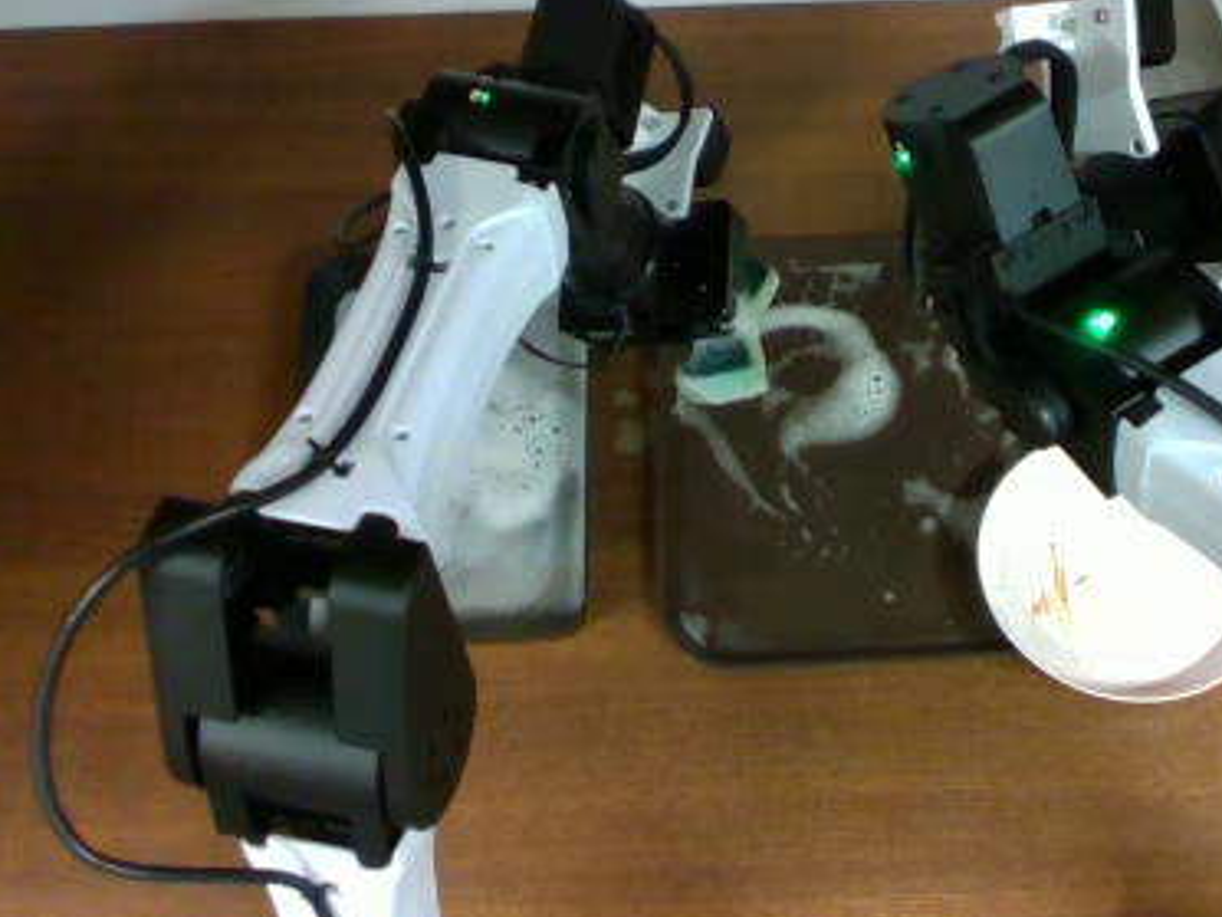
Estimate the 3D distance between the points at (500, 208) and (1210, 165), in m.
0.29
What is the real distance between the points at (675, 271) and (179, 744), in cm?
34.6
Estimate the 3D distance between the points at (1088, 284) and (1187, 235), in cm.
8.4
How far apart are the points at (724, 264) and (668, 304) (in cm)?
3.6
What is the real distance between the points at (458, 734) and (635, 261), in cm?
27.2
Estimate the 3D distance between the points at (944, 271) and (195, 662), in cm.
31.0
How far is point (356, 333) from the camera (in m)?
0.55
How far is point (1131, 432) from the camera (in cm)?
52.3
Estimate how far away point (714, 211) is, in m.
0.78
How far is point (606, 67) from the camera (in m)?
0.70
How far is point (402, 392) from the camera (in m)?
0.53
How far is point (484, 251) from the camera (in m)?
0.57
